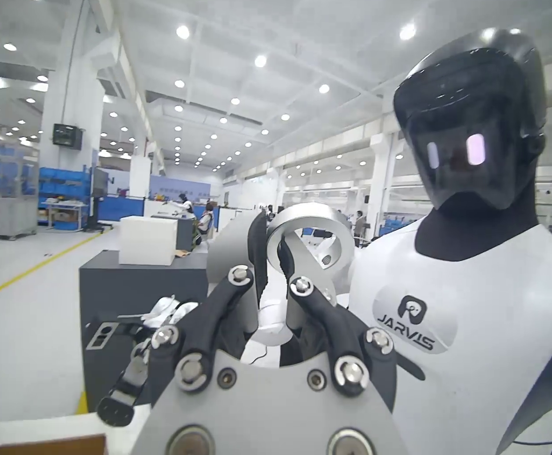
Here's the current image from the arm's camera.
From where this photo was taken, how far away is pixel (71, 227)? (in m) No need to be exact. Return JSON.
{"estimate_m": 5.3}
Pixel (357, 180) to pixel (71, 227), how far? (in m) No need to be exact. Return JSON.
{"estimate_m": 8.6}
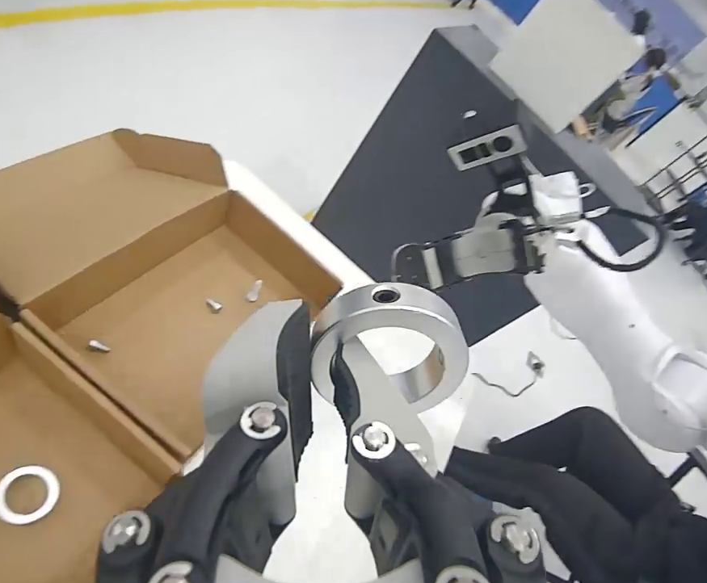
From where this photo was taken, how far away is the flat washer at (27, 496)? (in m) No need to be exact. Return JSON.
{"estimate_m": 0.3}
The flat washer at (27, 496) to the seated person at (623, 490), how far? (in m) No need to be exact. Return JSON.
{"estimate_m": 1.4}
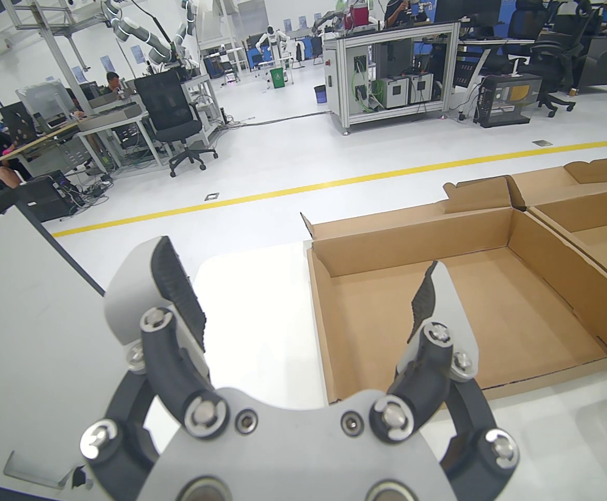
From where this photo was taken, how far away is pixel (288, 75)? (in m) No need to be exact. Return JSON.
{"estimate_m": 5.7}
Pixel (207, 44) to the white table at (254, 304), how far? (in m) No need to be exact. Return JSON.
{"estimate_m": 6.3}
